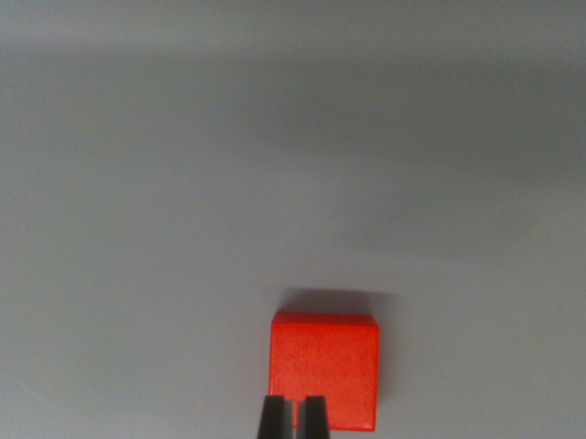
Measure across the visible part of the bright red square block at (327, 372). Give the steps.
Real size: about 4.4 cm
Edges: (269, 370), (378, 374)
Apparent size = sqrt((378 - 269)^2 + (374 - 370)^2) = 109 px
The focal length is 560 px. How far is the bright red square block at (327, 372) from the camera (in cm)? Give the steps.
Distance from the camera = focal length * real size / apparent size = 560 * 4.4 / 109 = 22.6 cm
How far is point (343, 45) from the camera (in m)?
0.240
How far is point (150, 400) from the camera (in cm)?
24.7
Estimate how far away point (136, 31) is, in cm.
24.1
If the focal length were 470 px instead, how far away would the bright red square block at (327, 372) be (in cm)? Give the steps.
Distance from the camera = focal length * real size / apparent size = 470 * 4.4 / 109 = 19.0 cm
